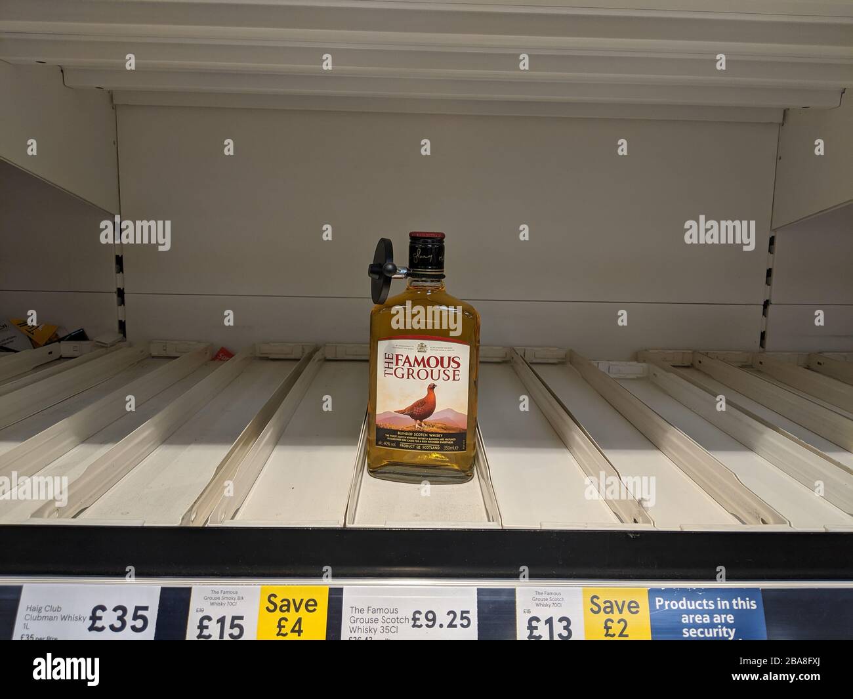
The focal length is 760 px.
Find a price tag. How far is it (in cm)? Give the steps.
Location: (87, 612)
Edge pixels: (19, 614), (157, 607)
Size in pixels = sqrt((157 - 19)^2 + (614 - 607)^2) = 138 px
Real size ≈ 9.4 cm
Distance from the camera = focal length * real size / size in pixels = 760 * 9.4 / 138 = 51.8 cm
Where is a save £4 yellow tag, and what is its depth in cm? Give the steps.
Location: (292, 613)
Edge pixels: (258, 616), (327, 610)
Size in pixels = sqrt((327 - 258)^2 + (616 - 610)^2) = 69 px
Real size ≈ 4.9 cm
Distance from the camera = focal length * real size / size in pixels = 760 * 4.9 / 69 = 54.0 cm
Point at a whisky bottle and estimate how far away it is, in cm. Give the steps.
Location: (420, 371)
Edge pixels: (417, 232), (426, 479)
Size in pixels = sqrt((426 - 417)^2 + (479 - 232)^2) = 247 px
Real size ≈ 20.6 cm
Distance from the camera = focal length * real size / size in pixels = 760 * 20.6 / 247 = 63.4 cm
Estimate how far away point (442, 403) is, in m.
0.629
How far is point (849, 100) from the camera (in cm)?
83.8
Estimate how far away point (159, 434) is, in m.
0.696
